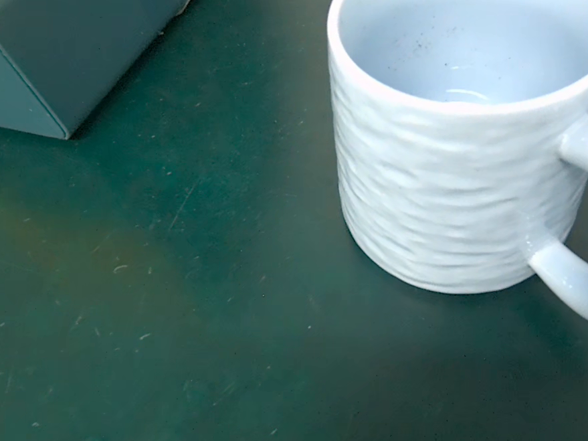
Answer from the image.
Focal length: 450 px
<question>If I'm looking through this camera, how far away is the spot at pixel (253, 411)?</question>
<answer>0.168 meters.</answer>
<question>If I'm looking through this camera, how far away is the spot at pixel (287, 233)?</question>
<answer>0.210 meters.</answer>
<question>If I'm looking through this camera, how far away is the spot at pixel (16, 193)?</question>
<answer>0.259 meters.</answer>
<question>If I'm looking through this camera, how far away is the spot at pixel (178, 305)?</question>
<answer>0.200 meters.</answer>
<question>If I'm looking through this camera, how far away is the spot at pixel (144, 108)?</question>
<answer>0.282 meters.</answer>
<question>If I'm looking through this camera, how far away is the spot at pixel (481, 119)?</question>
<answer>0.115 meters.</answer>
